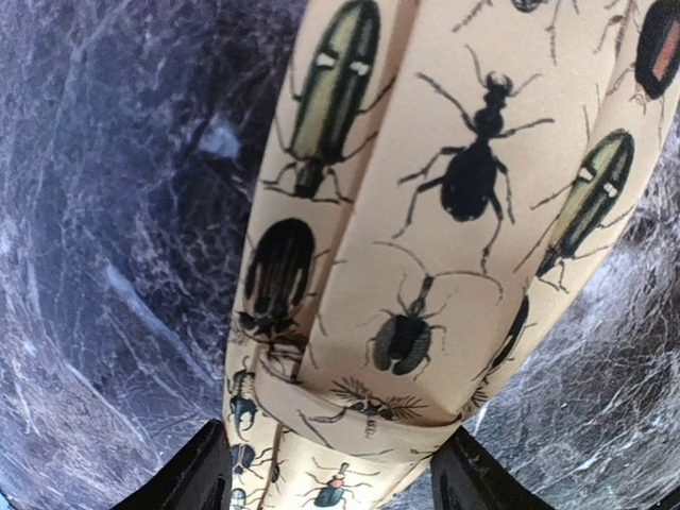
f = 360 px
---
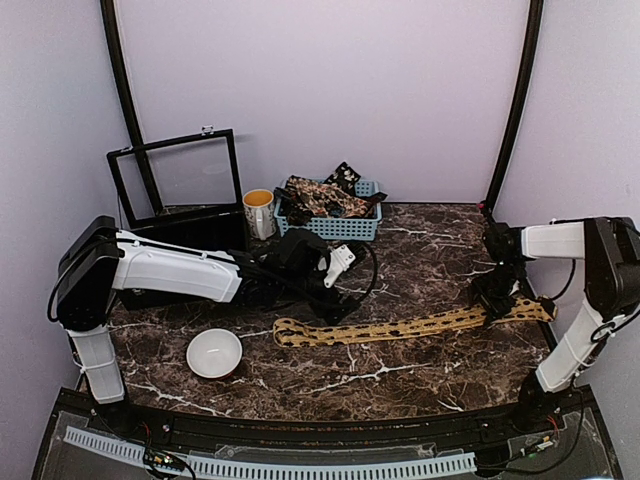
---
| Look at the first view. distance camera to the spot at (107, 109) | 6 centimetres. |
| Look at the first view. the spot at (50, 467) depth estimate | 16 centimetres. |
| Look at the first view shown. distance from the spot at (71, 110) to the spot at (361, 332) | 8 centimetres. |
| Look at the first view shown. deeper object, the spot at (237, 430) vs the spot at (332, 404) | The spot at (237, 430). |
